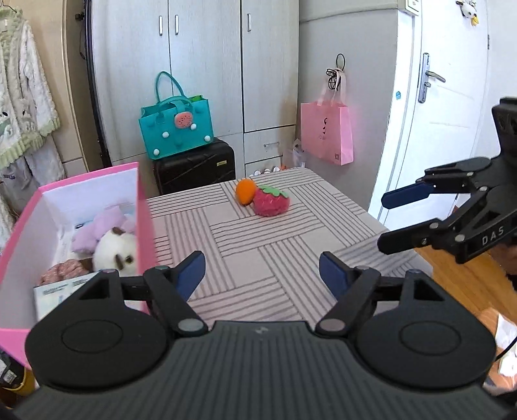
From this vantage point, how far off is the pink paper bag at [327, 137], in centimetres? 104.4 cm
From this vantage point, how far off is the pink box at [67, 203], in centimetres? 32.0 cm
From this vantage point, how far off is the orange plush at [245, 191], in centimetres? 43.8 cm
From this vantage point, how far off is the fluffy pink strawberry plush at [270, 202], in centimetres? 40.8 cm
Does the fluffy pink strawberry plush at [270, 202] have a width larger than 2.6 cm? Yep
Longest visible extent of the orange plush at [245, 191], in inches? 2.0 in
